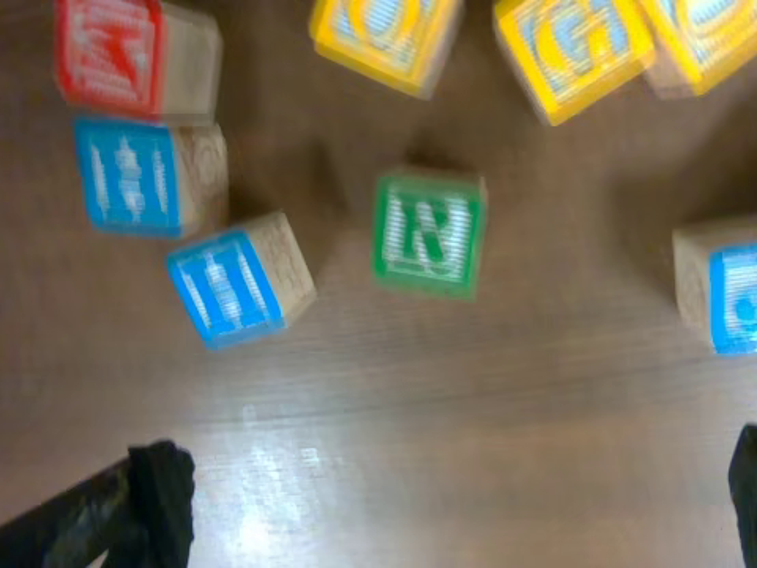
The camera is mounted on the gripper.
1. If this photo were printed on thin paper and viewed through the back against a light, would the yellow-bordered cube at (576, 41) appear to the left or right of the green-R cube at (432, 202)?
left
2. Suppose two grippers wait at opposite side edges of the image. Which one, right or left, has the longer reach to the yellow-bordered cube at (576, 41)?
left
